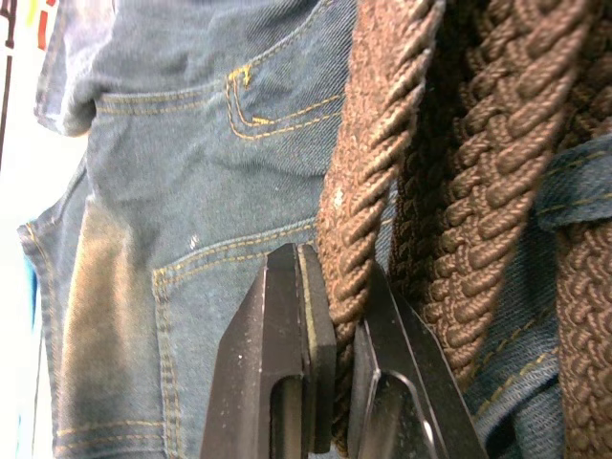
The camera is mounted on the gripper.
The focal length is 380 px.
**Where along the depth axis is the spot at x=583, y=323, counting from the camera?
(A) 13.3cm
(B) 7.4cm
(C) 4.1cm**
(B) 7.4cm

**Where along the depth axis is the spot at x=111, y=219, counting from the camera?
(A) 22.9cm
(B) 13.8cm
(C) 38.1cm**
(A) 22.9cm

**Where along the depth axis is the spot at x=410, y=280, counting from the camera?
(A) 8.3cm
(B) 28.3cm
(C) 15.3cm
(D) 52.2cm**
(A) 8.3cm

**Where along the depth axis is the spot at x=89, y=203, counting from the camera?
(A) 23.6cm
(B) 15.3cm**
(A) 23.6cm

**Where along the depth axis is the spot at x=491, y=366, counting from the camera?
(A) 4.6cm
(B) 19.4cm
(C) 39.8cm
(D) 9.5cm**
(D) 9.5cm

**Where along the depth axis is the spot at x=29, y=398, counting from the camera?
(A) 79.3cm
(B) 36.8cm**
(B) 36.8cm

